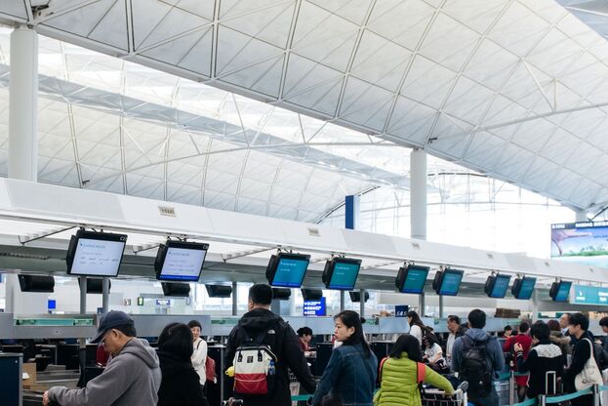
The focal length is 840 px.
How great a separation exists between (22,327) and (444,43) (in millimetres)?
15321

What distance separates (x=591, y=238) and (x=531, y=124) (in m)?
9.52

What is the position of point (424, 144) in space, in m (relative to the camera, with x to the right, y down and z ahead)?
(3.92, -1.87, 29.20)

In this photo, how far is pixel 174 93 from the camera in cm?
3340

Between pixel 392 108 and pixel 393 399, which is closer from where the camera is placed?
pixel 393 399

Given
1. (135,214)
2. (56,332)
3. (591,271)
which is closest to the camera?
(135,214)

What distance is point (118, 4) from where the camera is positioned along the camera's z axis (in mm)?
18348

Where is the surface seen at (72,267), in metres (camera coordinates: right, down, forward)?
(-3.38, 0.94, 11.97)

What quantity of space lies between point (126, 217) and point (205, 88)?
2186 centimetres

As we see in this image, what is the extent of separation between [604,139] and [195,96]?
20624mm

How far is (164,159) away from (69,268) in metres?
27.9

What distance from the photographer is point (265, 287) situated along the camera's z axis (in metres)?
7.04

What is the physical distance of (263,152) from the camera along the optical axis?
145ft

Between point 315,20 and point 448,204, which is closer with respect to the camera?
point 315,20

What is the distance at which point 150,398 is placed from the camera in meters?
5.23

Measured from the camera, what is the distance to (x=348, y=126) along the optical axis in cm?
2650

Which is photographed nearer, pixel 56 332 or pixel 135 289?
pixel 56 332

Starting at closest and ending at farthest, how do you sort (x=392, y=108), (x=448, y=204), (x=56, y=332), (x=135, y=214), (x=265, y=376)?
1. (x=265, y=376)
2. (x=135, y=214)
3. (x=56, y=332)
4. (x=392, y=108)
5. (x=448, y=204)

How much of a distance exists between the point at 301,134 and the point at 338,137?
2.48 m

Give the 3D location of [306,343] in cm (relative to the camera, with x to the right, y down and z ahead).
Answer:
(5, 271, 1619)

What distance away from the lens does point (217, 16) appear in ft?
65.5

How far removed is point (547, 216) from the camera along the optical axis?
52.5 m

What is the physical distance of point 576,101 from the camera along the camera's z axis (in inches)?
1342
